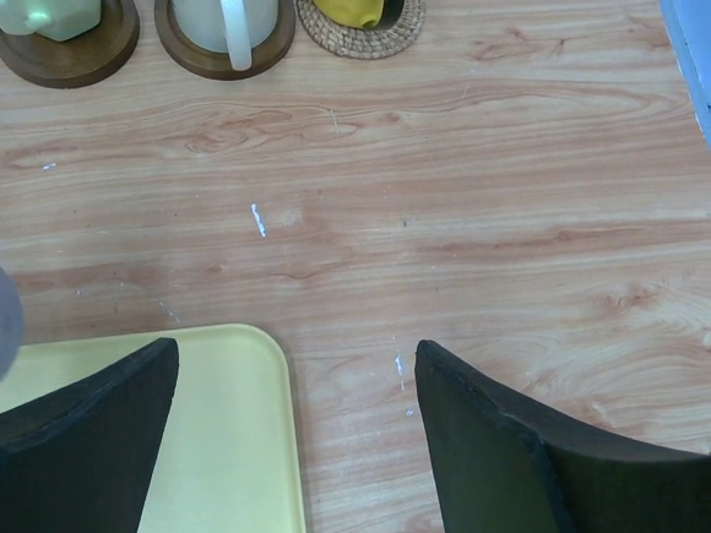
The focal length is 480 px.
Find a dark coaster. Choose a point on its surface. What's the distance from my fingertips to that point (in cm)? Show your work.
Where the fingertips would meet: pixel (294, 353), depth ~ 14.9 cm
Dark coaster: pixel (77, 61), depth ~ 35.1 cm
Ahead = object depth - fingertip depth = 35.1 - 14.9 = 20.2 cm
Right of the fingertips ~ -17.0 cm
Down from the fingertips ~ -19.0 cm
Distance = sqrt(ahead**2 + right**2 + down**2) = sqrt(20.2**2 + (-17.0)**2 + (-19.0)**2) = 32.5 cm
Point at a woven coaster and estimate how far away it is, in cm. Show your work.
Location: (358, 43)
Edges: (305, 30), (421, 30)
Span in the image = 421 - 305 = 116 px
Actual span ~ 9.5 cm
Distance from the camera = focal length * actual span / span in the image = 480 * 9.5 / 116 = 39.3 cm
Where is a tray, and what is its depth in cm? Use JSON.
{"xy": [222, 526], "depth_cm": 29.4}
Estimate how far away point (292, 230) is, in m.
0.345
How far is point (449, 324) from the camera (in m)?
0.338
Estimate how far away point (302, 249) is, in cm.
34.3
